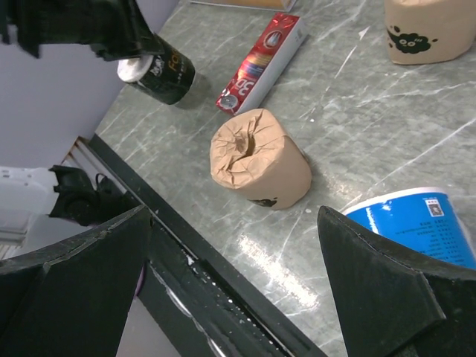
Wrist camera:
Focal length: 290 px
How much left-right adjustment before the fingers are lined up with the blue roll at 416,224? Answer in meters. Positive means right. 0.157
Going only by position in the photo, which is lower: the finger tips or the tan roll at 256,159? the finger tips
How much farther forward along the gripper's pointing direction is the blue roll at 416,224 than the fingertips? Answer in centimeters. 5.1
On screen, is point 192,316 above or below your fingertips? below
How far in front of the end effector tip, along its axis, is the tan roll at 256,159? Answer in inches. 6.0
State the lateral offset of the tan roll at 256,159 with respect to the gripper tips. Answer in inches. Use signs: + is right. 0.8
